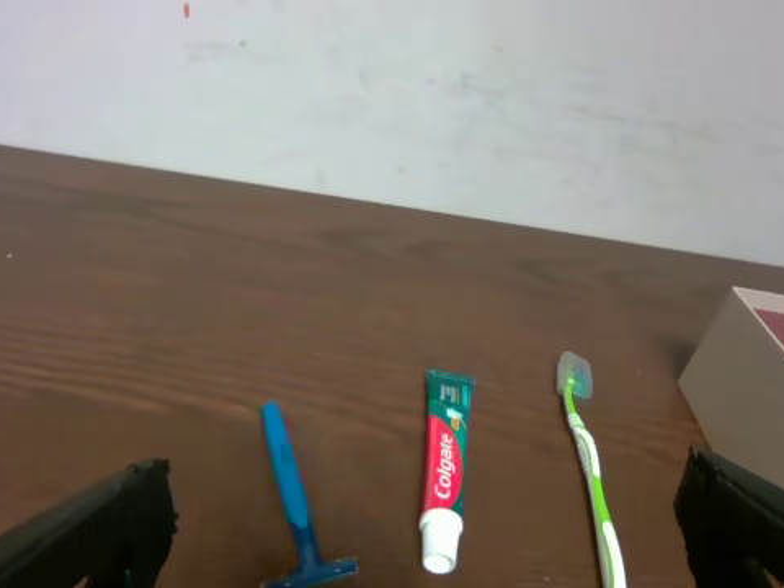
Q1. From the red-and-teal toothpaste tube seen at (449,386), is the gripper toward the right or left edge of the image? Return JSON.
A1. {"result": "left"}

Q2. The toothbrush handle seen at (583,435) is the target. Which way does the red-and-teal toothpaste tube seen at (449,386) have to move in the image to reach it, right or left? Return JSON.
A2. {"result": "right"}

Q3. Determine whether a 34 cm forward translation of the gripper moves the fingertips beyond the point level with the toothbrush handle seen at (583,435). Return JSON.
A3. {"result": true}

